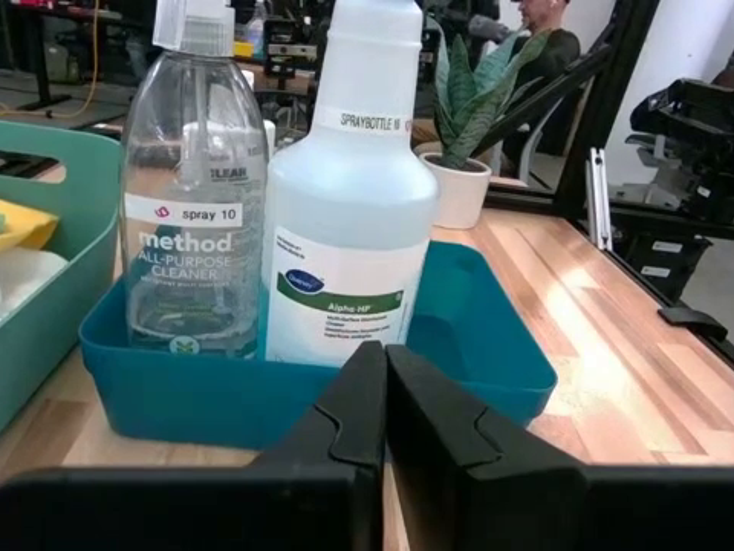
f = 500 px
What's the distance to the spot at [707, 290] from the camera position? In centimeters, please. About 268.2 cm.
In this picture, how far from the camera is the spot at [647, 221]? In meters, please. Roughly 0.766 m from the viewpoint.
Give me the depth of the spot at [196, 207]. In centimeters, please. 23.6 cm or so.
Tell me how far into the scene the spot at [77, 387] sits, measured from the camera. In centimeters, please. 29.8 cm or so.
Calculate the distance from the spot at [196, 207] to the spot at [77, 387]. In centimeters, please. Just about 15.5 cm.
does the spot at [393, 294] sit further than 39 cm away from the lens no
